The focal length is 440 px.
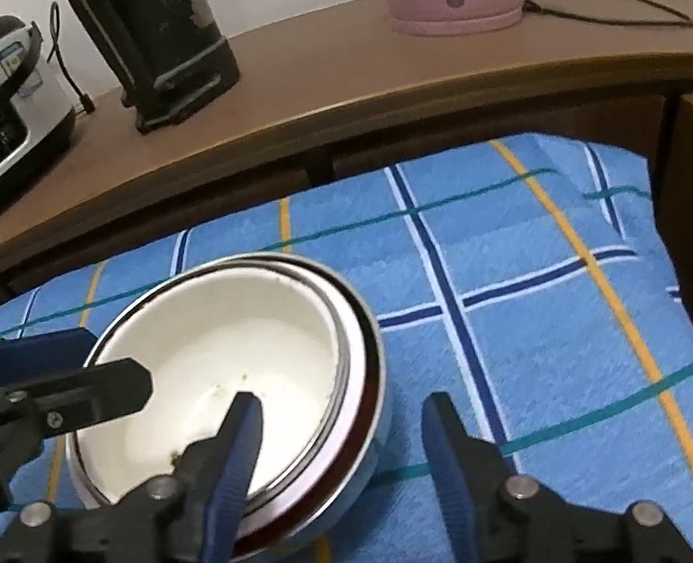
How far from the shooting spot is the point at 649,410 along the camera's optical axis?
0.152m

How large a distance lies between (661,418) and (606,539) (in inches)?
4.90

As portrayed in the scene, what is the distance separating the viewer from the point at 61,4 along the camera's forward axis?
477 mm

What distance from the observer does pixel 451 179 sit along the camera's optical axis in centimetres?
28.4

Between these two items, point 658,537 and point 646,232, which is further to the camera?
point 646,232

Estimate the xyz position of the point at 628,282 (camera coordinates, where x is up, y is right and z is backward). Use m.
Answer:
(0.001, 0.149, -0.196)

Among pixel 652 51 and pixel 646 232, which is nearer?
pixel 646 232

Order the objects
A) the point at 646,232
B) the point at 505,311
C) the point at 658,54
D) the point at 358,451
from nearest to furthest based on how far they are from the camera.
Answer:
the point at 358,451 < the point at 505,311 < the point at 646,232 < the point at 658,54

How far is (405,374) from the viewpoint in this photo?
0.648 ft

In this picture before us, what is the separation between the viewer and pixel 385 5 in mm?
506

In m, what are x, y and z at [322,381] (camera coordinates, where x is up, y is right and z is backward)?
(-0.036, -0.009, -0.153)

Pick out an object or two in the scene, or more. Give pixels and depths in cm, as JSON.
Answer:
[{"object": "cloth", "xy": [530, 320], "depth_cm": 20.0}, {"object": "counter", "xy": [423, 91], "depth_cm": 29.7}, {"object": "bowl", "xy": [223, 370], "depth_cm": 17.0}]

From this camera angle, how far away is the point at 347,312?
0.144 metres

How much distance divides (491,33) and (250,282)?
13.57 inches

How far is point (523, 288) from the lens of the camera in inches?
8.37

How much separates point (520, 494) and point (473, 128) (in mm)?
307

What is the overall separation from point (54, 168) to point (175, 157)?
0.226m

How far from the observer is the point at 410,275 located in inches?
9.24
